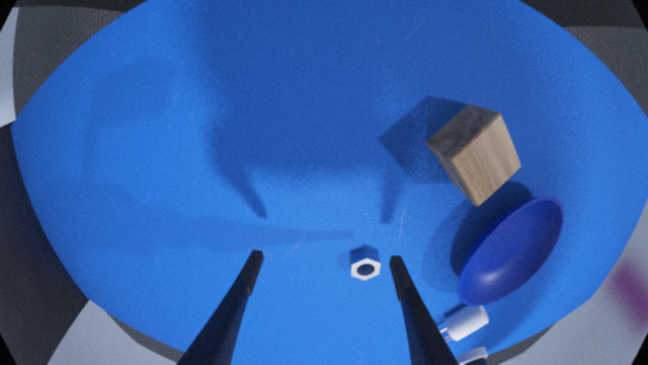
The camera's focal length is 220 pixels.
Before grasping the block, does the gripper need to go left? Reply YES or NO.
NO

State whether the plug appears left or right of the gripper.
right

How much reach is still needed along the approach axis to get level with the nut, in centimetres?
2.2

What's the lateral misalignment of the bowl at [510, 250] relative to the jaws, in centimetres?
right by 16.2

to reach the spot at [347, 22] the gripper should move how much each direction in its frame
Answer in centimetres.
right by 0.9, up by 12.0, forward by 2.4

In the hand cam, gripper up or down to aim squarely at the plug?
down

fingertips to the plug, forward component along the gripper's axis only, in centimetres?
0.5

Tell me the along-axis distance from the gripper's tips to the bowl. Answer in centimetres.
2.1

